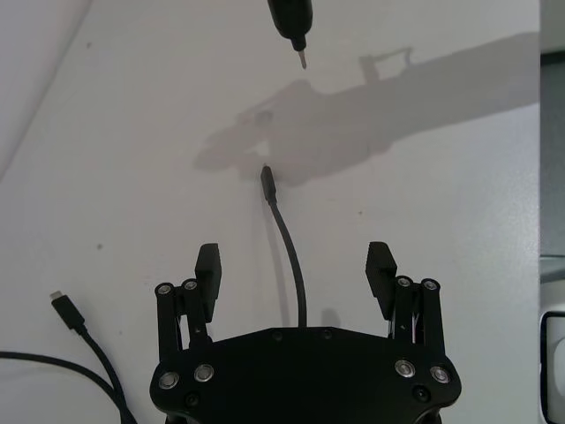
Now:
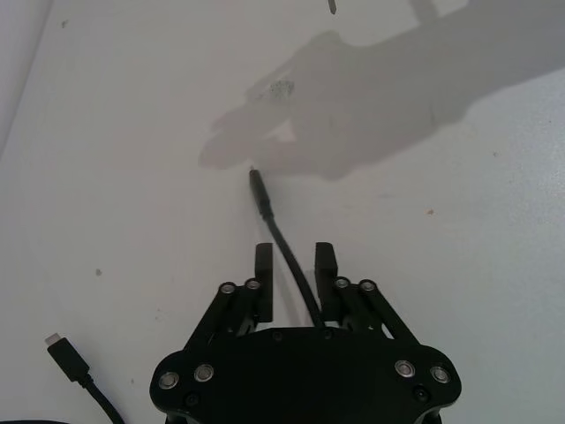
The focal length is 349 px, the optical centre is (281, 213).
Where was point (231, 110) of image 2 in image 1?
[223, 129]
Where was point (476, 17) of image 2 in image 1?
[405, 83]
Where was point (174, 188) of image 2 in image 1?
[171, 183]
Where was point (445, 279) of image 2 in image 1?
hidden
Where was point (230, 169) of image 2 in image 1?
[218, 172]
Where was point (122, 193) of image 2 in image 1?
[127, 184]
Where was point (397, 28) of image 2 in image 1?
[351, 83]
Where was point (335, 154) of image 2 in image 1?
[298, 168]
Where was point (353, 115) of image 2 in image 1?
[314, 141]
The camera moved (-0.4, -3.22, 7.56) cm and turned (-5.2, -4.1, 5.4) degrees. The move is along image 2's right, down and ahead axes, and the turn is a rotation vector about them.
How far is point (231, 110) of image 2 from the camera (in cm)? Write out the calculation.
Same point in image 1: (223, 129)
Lens distortion: small
With the camera's turn undone = (223, 129) rotated by (5.2, 4.1, -5.4) degrees = (238, 101)
Parallax in y = 101 − 110 = -9 px, too small to triangulate
Estimated depth ≈ 27.9 cm
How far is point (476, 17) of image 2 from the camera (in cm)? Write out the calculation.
Same point in image 1: (405, 83)
Lens distortion: small
With the camera's turn undone = (405, 83) rotated by (5.2, 4.1, -5.4) degrees = (424, 28)
Parallax in x = 424 − 476 = -52 px
Pixels from centre = 424 − 281 = 143 px
Depth = (focal length × move right − pixels from centre × move ahead) ÷ parallax = (349 × (-0.4) − 143 × 7.56) ÷ (-52) = (-139.6 − 1081.08) ÷ (-52) = -1220.68 ÷ (-52) = 23.5 cm
